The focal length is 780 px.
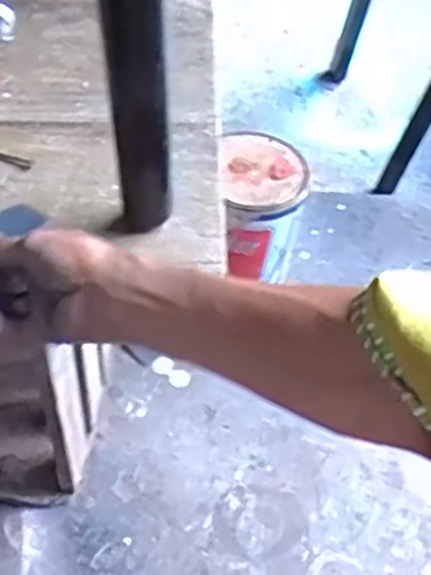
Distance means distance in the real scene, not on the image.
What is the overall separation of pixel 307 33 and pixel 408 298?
165.4cm

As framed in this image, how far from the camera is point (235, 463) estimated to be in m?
1.020

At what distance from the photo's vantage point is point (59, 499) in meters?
0.972

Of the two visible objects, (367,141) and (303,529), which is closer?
(303,529)

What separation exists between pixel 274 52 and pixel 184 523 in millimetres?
1195

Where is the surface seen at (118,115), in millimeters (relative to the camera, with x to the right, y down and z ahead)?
(-64, -113, 514)

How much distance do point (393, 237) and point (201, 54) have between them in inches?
28.18

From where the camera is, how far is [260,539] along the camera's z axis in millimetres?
966

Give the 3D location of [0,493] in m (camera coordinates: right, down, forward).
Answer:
(-0.269, 0.258, 0.962)

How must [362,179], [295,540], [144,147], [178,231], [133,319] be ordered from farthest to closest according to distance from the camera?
[362,179] > [295,540] > [178,231] > [144,147] > [133,319]

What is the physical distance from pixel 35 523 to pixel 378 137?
111.9cm

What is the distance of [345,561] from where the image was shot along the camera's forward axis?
95.7cm

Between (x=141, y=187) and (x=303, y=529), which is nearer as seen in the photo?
(x=141, y=187)

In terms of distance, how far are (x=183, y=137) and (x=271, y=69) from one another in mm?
1186

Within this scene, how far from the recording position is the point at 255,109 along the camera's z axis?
5.466 feet

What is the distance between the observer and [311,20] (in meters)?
1.910

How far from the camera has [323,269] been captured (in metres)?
1.262

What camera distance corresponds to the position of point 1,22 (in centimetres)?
68.1

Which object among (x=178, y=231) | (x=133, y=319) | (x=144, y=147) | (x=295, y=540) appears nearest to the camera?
(x=133, y=319)

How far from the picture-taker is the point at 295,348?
0.393m

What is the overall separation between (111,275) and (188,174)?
19.0cm

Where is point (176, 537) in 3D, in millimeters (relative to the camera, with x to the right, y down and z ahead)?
(-48, 307, 956)

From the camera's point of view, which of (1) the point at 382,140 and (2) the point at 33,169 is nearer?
(2) the point at 33,169
